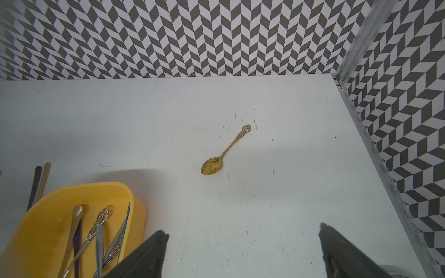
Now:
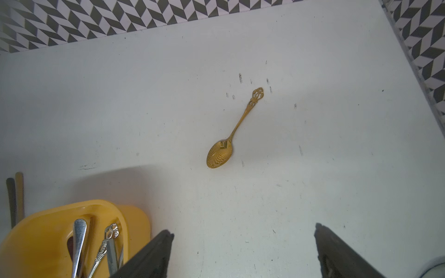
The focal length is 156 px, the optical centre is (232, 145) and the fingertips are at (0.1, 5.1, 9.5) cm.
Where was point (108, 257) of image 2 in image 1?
[96, 238]
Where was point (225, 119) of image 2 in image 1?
[219, 142]
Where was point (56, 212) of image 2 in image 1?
[78, 187]
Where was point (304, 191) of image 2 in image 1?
[273, 202]
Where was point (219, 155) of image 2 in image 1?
[211, 167]
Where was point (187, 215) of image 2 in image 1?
[178, 211]
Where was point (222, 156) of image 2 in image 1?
[213, 168]
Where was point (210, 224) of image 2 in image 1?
[196, 220]
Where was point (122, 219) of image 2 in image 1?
[132, 200]
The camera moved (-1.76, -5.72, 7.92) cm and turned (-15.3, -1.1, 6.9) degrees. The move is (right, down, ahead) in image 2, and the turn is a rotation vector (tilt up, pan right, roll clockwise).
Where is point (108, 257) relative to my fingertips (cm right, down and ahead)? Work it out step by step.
In image 1: (96, 238)
Lens distortion: small
Without the rotation = (96, 238) rotated by (15.3, 1.1, -6.9) degrees = (125, 200)
Disparity in y = 200 - 257 = -57 px
Pixels from centre = 200 - 145 = 55 px
Depth = (focal length * move down - pixels from centre * move ahead) / disparity = (156 * (-5.72) - 55 * 7.92) / (-57) = (-892.32 - 435.6) / (-57) = -1327.92 / (-57) = 23.3 cm
Right of the camera: about -18.8 cm
Down from the camera: about 15.6 cm
Offset = (right, down, depth) - fingertips = (-18.8, 15.6, 23.3) - (0.1, 5.1, 9.5) = (-18.9, 10.5, 13.8) cm
If I closed now, would that point be between the fingertips? no
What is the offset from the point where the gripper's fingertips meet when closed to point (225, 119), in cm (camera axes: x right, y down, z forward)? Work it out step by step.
In image 1: (219, 142)
Lens distortion: small, but non-square pixels can throw off triangulation
Estimated depth: about 29.0 cm
Right of the camera: about -1.4 cm
Down from the camera: about -4.5 cm
Offset = (right, down, depth) - fingertips = (-1.4, -4.5, 29.0) - (0.1, 5.1, 9.5) = (-1.5, -9.6, 19.5) cm
If I closed now, would that point be between the fingertips? no
